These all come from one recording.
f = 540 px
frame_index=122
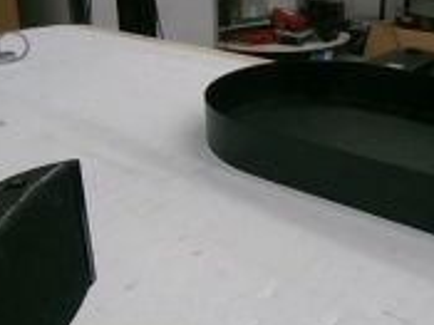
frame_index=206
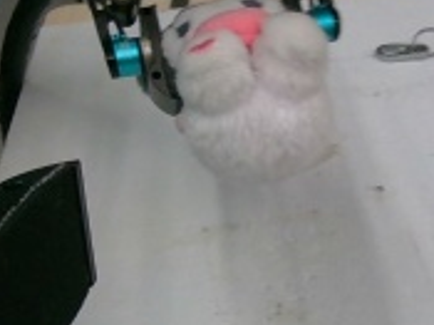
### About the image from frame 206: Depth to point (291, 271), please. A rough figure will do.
Relative to the camera, point (291, 271) sits at a depth of 0.31 metres.

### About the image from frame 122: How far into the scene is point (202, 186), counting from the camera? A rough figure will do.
The distance from the camera to point (202, 186) is 0.29 metres.

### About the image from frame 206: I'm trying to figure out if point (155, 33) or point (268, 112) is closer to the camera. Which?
Between point (155, 33) and point (268, 112), the one that comes first in depth is point (268, 112).

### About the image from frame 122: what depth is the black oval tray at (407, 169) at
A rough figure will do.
The distance from the camera to the black oval tray at (407, 169) comes out to 0.24 metres.

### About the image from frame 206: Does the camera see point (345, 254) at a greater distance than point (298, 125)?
yes

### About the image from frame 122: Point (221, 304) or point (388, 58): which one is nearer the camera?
Of point (221, 304) and point (388, 58), the shallower in depth is point (221, 304).

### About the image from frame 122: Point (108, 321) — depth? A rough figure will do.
From where the picture was taken, point (108, 321) is about 0.20 metres away.

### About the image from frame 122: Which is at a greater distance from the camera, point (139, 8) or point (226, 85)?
Between point (139, 8) and point (226, 85), the one lying at greater depth is point (139, 8).

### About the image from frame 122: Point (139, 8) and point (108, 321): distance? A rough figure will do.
Measured point to point, point (139, 8) and point (108, 321) are 1.39 metres apart.

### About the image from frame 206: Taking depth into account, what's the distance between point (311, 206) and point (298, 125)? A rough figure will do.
The distance of point (311, 206) from point (298, 125) is about 0.20 metres.

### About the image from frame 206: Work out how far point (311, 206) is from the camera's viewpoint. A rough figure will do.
Point (311, 206) sits 0.35 metres from the camera.

